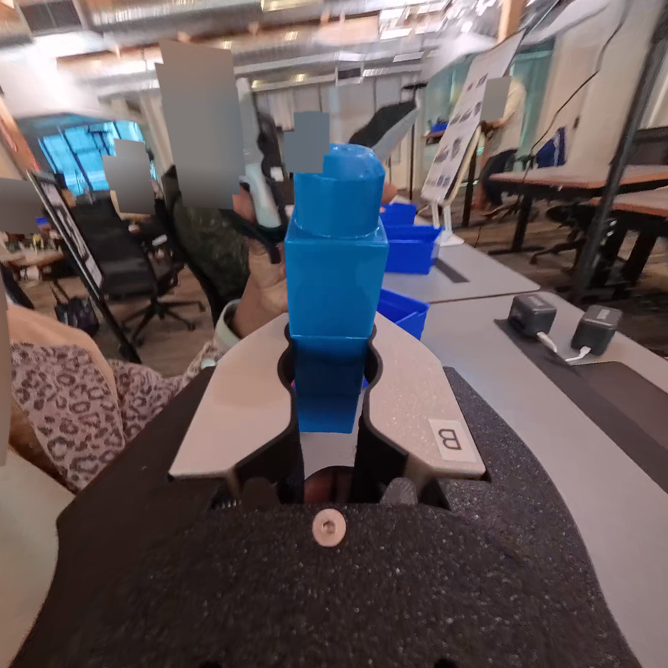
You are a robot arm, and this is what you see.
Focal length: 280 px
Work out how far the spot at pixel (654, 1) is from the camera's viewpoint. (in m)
~3.493 m
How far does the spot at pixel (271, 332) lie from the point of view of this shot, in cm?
~11.0 cm
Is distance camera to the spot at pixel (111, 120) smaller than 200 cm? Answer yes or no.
No
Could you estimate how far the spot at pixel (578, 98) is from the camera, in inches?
~169.7 in
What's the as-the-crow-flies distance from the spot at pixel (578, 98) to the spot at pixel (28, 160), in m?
~7.964 m
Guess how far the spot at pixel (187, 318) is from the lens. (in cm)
~247.6 cm
